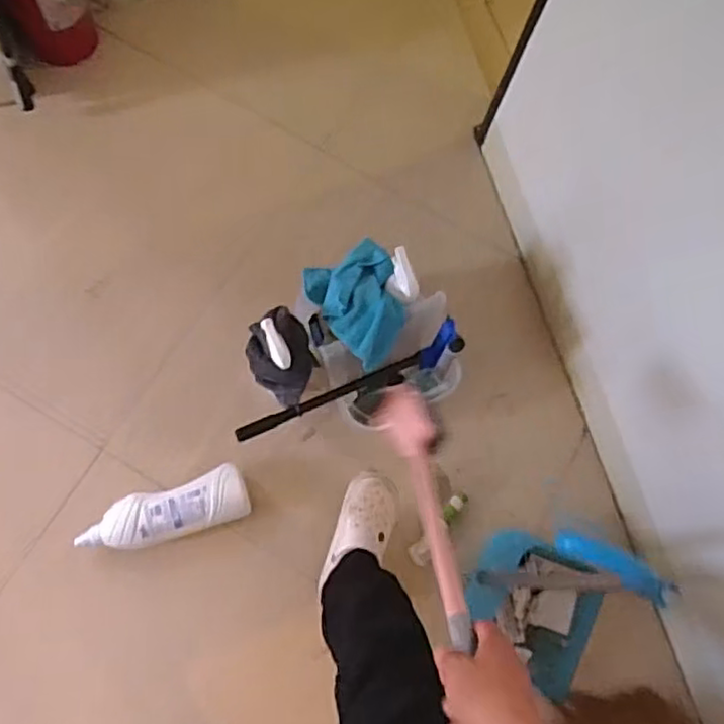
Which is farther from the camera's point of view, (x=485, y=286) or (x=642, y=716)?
(x=485, y=286)

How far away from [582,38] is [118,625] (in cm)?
128.4

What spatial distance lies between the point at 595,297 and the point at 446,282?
1.062ft

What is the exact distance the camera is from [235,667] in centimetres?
118.7

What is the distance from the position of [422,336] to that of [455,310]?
0.676 ft

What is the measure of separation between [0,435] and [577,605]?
1.20 metres

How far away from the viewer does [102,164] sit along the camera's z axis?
1.49 metres

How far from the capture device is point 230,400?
1365 mm

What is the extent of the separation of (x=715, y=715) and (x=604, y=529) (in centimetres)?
35.0

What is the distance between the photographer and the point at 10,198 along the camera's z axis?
4.833ft

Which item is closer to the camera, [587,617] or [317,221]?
[587,617]

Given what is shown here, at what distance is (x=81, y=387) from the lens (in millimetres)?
1405

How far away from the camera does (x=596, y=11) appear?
1.03m

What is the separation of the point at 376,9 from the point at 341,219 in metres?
0.69

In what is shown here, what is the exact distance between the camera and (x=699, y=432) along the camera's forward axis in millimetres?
1036

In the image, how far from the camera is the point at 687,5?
85.0cm

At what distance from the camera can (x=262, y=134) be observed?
1.51 meters

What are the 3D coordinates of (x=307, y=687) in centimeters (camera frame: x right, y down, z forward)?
(-9.5, 57.1, 116.9)

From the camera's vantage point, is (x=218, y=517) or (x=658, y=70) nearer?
(x=658, y=70)

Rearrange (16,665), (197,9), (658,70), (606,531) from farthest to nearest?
(197,9) → (606,531) → (16,665) → (658,70)

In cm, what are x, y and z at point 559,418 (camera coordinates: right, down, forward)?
(41.1, 11.6, 138.8)

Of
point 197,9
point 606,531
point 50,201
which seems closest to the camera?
point 606,531

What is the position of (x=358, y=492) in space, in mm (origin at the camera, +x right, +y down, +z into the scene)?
(-6, 234, 1188)
